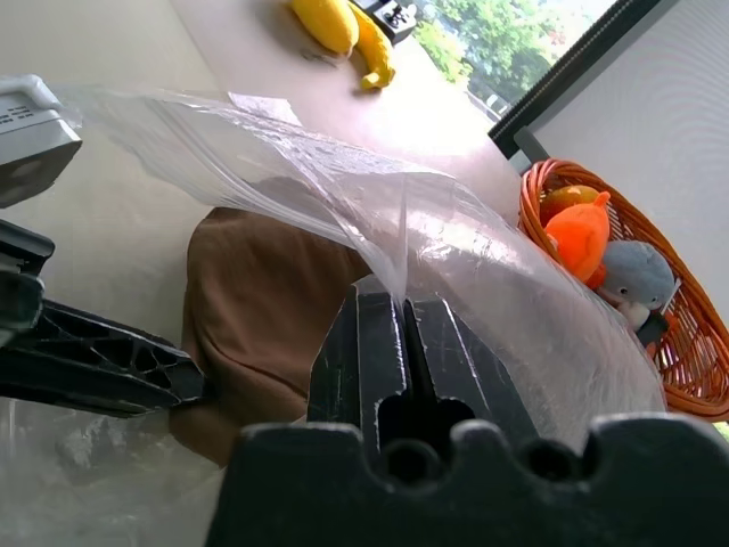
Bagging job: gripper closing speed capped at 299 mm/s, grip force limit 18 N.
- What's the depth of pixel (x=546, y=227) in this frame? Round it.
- 37 centimetres
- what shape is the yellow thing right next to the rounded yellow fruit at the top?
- It's long and curved, like a banana.
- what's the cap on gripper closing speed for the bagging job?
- 299 mm/s
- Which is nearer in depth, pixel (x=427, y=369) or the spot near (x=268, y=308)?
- pixel (x=427, y=369)
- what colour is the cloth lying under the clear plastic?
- The cloth is brown.
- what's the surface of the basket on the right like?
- It has a woven wicker texture.
